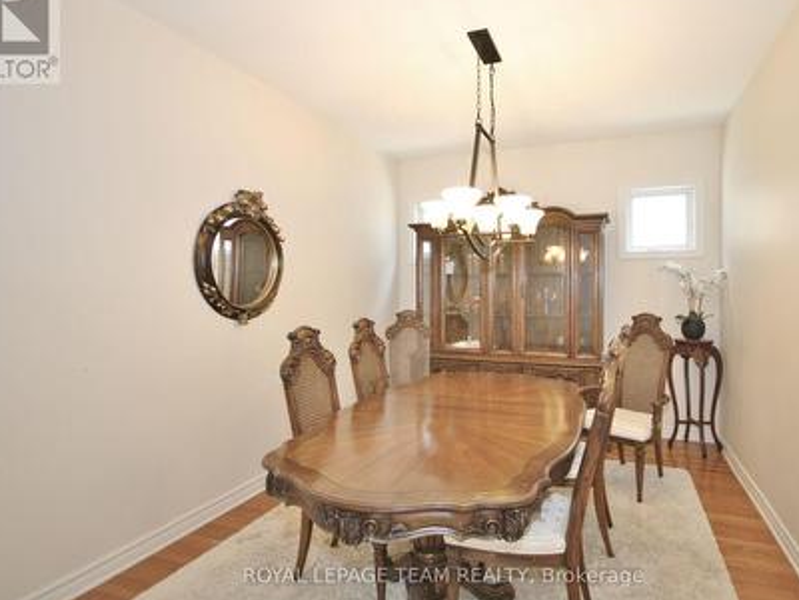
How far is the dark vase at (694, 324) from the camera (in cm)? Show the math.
Edge pixels: (693, 310), (693, 341)
Real size ~ 23.5 cm
Size in the image = 341 - 310 = 31 px
Focal length ~ 490 px
Distance = focal length * real size / size in the image = 490 * 23.5 / 31 = 371.5 cm
